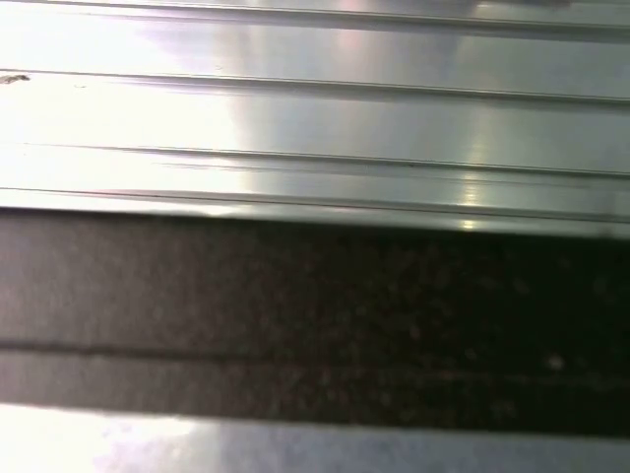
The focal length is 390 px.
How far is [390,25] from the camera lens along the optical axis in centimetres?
20.8

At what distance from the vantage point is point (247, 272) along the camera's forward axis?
0.183 meters

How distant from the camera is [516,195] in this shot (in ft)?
0.684

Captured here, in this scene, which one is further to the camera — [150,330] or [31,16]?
[31,16]

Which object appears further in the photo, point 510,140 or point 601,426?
point 510,140

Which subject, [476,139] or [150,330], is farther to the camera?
[476,139]

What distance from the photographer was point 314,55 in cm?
20.8

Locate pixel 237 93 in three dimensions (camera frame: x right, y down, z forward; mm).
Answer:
(-42, -80, 209)

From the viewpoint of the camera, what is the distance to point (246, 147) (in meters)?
0.211

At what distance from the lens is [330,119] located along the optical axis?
20.9cm

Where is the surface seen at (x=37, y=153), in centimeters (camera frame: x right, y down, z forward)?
(-15.3, -4.9, 21.3)

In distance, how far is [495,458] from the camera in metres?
0.167

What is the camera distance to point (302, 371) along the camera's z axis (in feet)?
0.550

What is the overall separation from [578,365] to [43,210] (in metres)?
0.274

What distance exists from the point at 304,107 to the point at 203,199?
0.074 m

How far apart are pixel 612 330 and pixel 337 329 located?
0.124 metres

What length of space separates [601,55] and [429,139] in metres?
0.102

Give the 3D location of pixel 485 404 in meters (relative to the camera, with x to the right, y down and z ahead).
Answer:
(0.073, 0.070, 0.165)

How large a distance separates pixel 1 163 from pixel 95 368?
0.132m

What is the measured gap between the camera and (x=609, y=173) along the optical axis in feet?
0.678

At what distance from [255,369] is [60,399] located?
0.293ft
